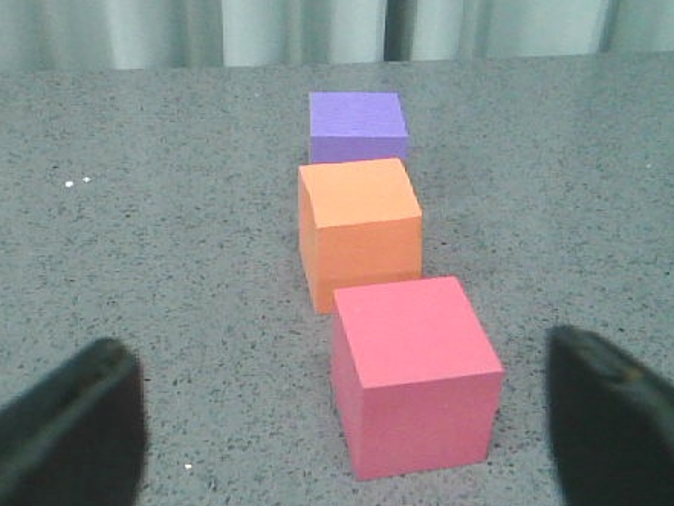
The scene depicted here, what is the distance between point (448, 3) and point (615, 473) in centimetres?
62.8

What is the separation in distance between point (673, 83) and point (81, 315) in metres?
0.53

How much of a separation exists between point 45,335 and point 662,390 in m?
0.37

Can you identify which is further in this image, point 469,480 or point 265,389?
point 265,389

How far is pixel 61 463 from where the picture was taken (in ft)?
0.28

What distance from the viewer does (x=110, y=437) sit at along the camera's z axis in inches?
3.76

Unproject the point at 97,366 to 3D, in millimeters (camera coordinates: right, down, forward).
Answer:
(-31, 15, 100)

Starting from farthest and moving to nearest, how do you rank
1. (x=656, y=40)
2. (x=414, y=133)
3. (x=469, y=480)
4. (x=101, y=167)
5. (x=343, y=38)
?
(x=656, y=40) → (x=343, y=38) → (x=414, y=133) → (x=101, y=167) → (x=469, y=480)

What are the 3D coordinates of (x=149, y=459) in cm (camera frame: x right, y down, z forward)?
(-8.4, 9.2, 34.4)

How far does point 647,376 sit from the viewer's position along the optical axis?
93 mm

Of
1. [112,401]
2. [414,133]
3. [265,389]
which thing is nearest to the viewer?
[112,401]

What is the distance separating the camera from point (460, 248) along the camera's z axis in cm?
46.8

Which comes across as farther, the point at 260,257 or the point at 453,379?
the point at 260,257

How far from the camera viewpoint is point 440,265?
455 millimetres

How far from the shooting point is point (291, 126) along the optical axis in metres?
0.58

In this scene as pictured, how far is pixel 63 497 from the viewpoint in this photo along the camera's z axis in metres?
0.08

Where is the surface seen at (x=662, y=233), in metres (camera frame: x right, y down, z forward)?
(0.210, -0.013, 0.485)

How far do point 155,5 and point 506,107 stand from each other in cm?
31.3

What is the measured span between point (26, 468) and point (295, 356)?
31.8 centimetres

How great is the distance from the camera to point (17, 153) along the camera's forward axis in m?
0.54

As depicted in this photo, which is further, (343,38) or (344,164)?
(343,38)

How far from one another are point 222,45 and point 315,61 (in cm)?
8.9

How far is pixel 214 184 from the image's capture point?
51.8 cm
